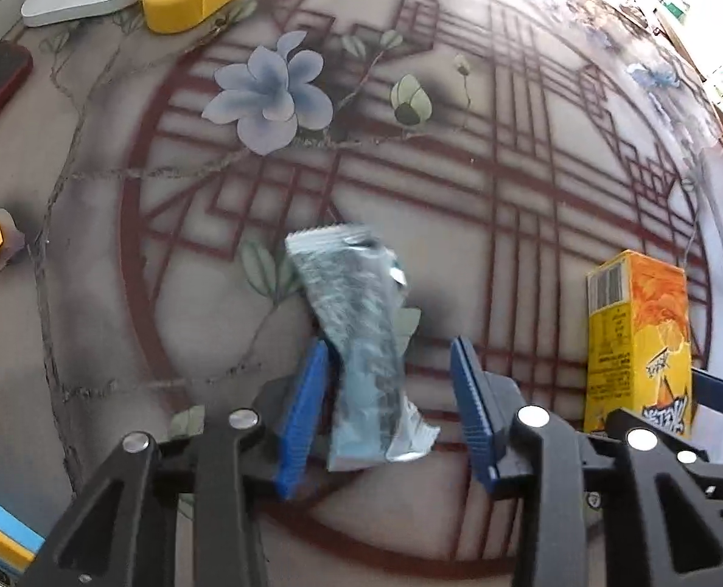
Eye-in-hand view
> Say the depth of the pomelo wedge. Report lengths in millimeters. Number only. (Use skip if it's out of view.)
skip
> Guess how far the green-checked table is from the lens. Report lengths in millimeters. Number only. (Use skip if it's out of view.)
skip
> Tell me how far it is between point (375, 263) and the silver snack wrapper at (352, 297). Report lengths in millimeters. Number only. (Use skip if it's out of view.)
15
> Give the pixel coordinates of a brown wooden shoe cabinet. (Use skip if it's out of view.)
skip
> Estimate depth: point (296, 98). Report lengths in millimeters. Number only.
177
